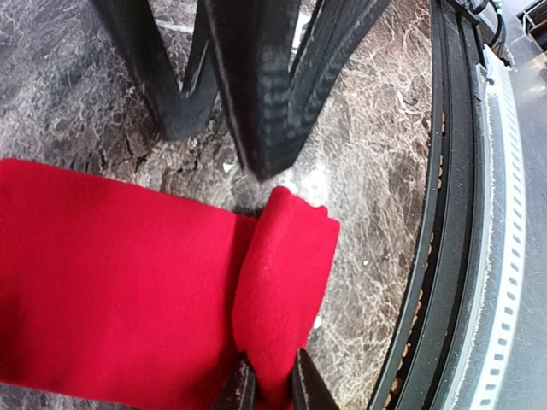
**fingertips to the bundled bright red fabric sock, forward component along the approach axis only (cm)?**
The bundled bright red fabric sock is 0.7 centimeters ahead.

**From what the wrist cam shows, up or down to be dead-on the bundled bright red fabric sock?**
Looks like up.

**Would a move to the left bring the gripper in line with the bundled bright red fabric sock? True or false?**
True

